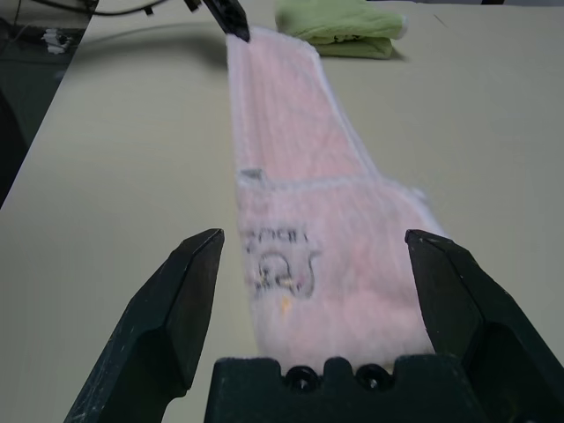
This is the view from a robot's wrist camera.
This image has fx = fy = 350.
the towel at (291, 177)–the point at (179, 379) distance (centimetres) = 19.6
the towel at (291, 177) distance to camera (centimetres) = 26.5
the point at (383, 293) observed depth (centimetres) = 19.8
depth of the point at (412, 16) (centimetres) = 64.9
